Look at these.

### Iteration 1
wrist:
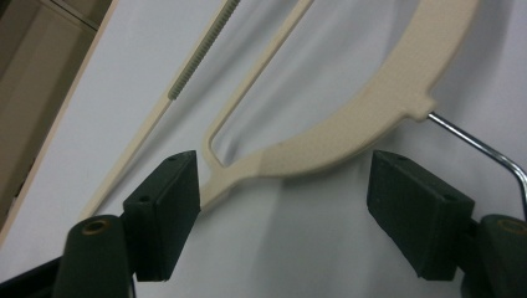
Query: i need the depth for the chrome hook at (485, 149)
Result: Roughly 9.0 cm

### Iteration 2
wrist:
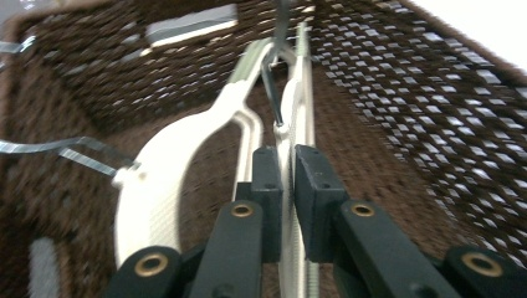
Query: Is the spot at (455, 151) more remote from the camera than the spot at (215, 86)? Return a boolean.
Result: False
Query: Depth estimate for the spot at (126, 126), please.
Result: Roughly 27.0 cm
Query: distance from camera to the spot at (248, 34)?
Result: Roughly 27.9 cm
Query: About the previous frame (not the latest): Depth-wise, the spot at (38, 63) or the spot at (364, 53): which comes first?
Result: The spot at (364, 53)
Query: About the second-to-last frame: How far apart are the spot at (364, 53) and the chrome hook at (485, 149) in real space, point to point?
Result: Roughly 6.6 cm
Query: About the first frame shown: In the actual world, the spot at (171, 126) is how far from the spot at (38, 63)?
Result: Roughly 130.5 cm
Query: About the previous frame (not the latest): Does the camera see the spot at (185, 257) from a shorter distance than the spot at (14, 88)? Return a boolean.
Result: True
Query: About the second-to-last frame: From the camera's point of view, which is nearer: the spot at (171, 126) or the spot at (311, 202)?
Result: The spot at (311, 202)
